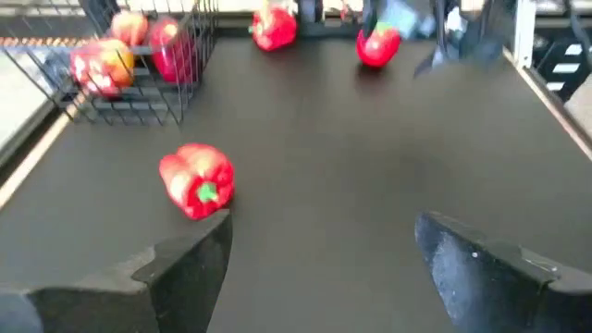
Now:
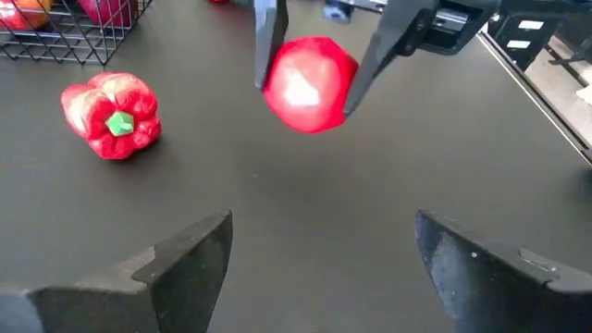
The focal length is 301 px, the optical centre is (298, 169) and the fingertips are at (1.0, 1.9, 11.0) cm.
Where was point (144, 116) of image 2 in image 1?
[224, 183]
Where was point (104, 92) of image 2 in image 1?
[196, 168]
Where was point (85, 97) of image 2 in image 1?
[183, 175]
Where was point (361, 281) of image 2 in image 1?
out of view
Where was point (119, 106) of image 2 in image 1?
[207, 179]
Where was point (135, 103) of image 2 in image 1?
[218, 174]
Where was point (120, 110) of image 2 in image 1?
[207, 182]
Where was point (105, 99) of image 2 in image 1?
[197, 174]
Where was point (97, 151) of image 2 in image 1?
[189, 215]
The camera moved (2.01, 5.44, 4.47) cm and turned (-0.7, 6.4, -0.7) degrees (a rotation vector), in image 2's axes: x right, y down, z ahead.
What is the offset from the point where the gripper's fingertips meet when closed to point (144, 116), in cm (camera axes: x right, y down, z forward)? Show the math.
Same point in image 1: (224, 183)
Lens distortion: small
With the camera's turn undone = (224, 183) rotated by (0.7, -6.4, 0.7) degrees = (187, 179)
Parallax in y = 179 - 116 = 63 px
Pixels from centre = 179 - 169 = 10 px
Depth = (focal length * move down - pixels from centre * move ahead) / parallax = (301 * 5.44 - 10 * 4.47) / 63 = (1637.44 - 44.7) / 63 = 1592.74 / 63 = 25.3 cm
Right of the camera: about -13.0 cm
Down from the camera: about -4.6 cm
Offset = (right, down, depth) - fingertips = (-13.0, -4.6, 25.3) - (1.0, 1.9, 11.0) = (-14.0, -6.5, 14.3) cm
If I closed now, would that point be between the fingertips? no
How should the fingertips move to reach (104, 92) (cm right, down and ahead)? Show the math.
Same point in image 1: (196, 168)
Lens distortion: small
With the camera's turn undone = (196, 168) rotated by (0.7, -6.4, 0.7) degrees = (157, 163)
Parallax in y = 163 - 92 = 71 px
Pixels from centre = 163 - 169 = -6 px
Depth = (focal length * move down - pixels from centre * move ahead) / parallax = (301 * 5.44 - (-6) * 4.47) / 71 = (1637.44 - (-26.82)) / 71 = 1664.26 / 71 = 23.4 cm
Right of the camera: about -15.2 cm
Down from the camera: about -6.1 cm
Offset = (right, down, depth) - fingertips = (-15.2, -6.1, 23.4) - (1.0, 1.9, 11.0) = (-16.2, -8.0, 12.4) cm
If I closed now, would that point be between the fingertips? no
